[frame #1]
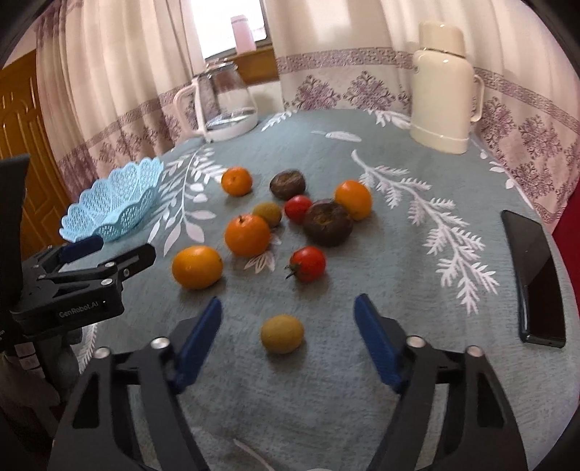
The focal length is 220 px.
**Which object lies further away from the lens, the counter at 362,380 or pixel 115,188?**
Pixel 115,188.

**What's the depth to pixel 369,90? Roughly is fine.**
~48 centimetres.

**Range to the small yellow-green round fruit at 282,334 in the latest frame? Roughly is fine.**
~13 centimetres.

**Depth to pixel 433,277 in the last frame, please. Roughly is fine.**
~15 centimetres.

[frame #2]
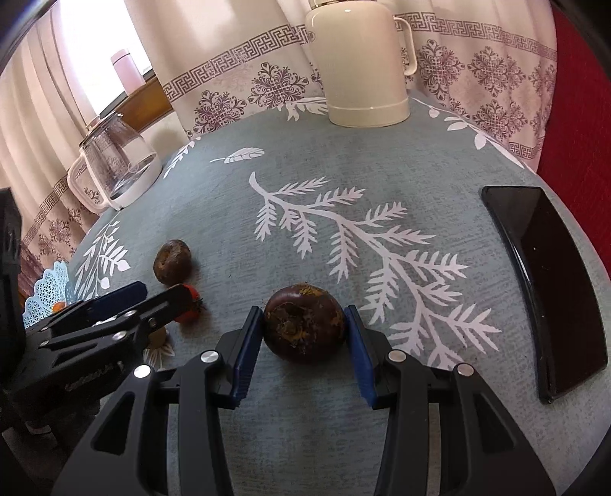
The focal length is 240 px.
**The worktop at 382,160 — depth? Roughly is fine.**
~21 centimetres.

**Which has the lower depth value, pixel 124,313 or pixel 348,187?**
Pixel 124,313.

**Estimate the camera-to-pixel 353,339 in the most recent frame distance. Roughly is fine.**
~10 centimetres.

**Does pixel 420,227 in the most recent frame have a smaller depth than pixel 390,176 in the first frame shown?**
Yep.

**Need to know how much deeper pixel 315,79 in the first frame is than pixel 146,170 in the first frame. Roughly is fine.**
~17 centimetres.

